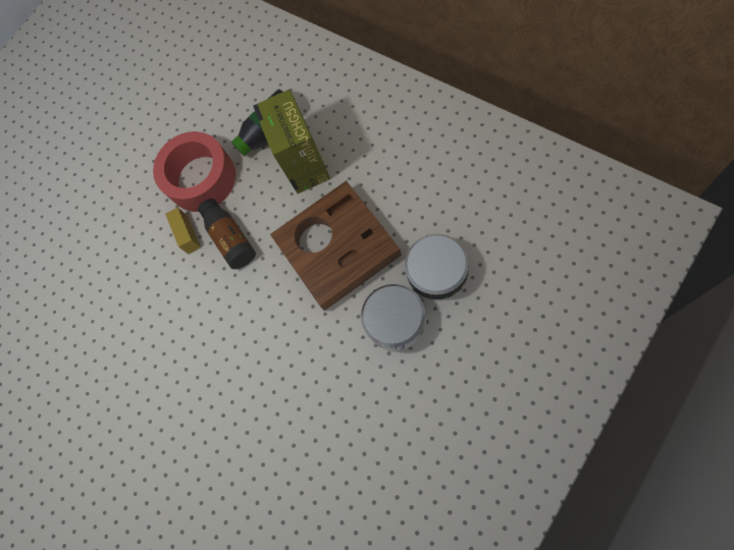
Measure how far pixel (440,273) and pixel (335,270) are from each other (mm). 143 mm
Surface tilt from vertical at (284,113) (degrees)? 90°
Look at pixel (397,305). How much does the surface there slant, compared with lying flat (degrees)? 0°
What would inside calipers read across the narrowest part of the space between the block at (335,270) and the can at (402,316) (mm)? 28 mm
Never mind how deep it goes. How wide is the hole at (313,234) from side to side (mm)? 54 mm
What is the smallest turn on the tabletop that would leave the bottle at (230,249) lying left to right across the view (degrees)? 55°
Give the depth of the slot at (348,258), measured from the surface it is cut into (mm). 9 mm
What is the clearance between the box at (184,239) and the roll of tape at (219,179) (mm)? 8 mm
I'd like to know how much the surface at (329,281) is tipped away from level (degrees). 0°
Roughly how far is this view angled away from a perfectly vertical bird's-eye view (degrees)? 19°
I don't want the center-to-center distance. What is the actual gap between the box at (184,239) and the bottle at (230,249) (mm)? 22 mm
